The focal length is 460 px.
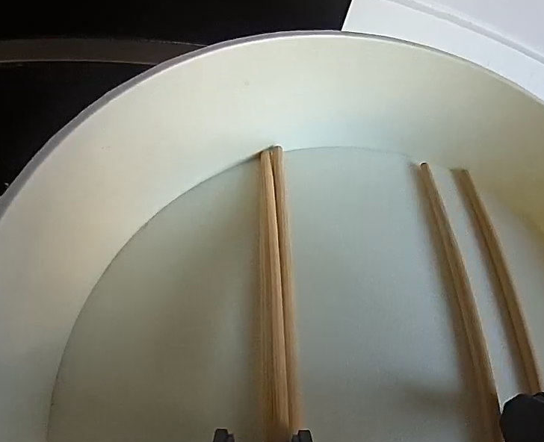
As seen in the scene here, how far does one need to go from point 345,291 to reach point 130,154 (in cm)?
8.9

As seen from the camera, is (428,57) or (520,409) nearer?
(520,409)

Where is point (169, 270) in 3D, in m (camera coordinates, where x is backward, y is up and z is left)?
(-0.155, -0.017, 0.035)

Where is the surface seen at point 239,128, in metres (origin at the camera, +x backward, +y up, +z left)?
(-0.175, 0.036, 0.012)

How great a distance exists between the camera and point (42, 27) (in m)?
0.250

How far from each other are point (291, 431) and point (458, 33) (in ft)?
1.023

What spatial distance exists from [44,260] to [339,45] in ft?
0.418

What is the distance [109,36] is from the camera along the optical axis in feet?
0.850

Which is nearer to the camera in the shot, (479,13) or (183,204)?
(183,204)

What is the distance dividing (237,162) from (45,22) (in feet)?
0.578

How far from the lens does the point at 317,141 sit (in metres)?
0.199

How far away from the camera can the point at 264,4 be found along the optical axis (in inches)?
9.50

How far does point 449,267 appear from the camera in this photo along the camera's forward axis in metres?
0.181

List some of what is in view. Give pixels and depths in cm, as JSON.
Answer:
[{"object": "white bowl", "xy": [16, 248], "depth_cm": 10.0}, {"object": "chopstick", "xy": [273, 308], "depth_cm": 15.2}]

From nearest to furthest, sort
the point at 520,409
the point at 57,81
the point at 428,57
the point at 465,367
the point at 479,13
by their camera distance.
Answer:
the point at 520,409 < the point at 465,367 < the point at 428,57 < the point at 57,81 < the point at 479,13

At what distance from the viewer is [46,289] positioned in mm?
118

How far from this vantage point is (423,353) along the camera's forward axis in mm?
156

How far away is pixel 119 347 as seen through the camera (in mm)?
136
